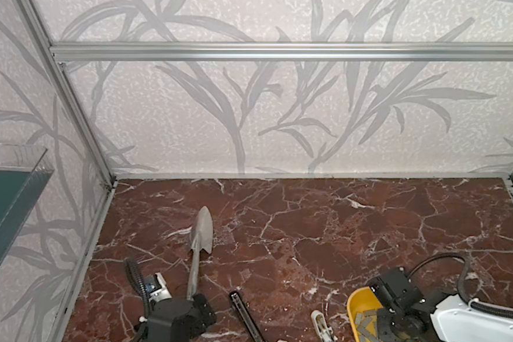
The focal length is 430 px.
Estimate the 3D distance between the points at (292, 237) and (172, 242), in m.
0.307
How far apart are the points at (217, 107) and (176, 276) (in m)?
0.436
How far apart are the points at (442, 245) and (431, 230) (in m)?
0.050
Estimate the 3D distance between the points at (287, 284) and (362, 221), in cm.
27.6
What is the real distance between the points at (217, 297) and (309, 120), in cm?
51.4
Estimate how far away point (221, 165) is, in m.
1.250
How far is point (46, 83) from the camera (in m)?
0.980
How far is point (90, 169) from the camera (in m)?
1.195
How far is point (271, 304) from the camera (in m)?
0.984
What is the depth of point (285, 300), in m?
0.994
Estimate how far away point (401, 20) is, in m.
0.940
